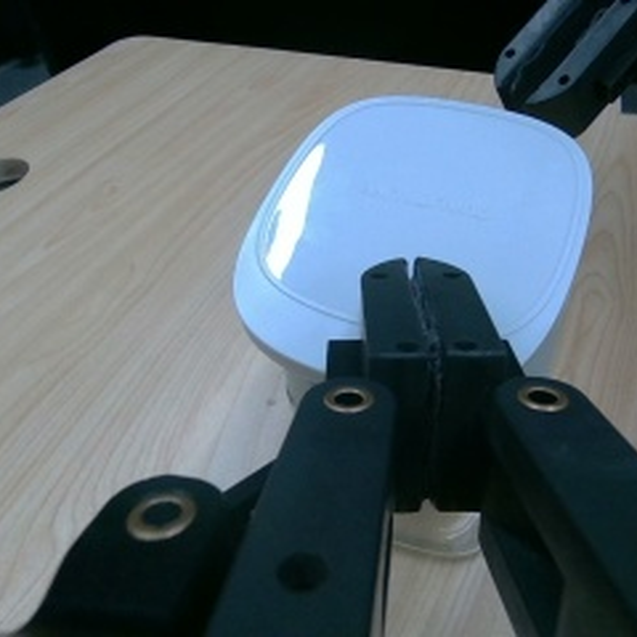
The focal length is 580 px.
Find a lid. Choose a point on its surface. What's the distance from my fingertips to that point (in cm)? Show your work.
Where the fingertips would meet: pixel (420, 329), depth ≈ 11.2 cm
Lid: pixel (444, 179), depth ≈ 15.3 cm
Forward = object depth − fingertip depth = 15.3 − 11.2 = 4.1 cm
Right of the fingertips ≈ 1.0 cm
Down from the fingertips ≈ -3.9 cm
Total distance = √(forward² + right² + down²) = √(4.1² + 1.0² + (-3.9)²) = 5.7 cm
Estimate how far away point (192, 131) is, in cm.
43.0
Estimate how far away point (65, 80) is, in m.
0.510
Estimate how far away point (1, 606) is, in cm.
19.5
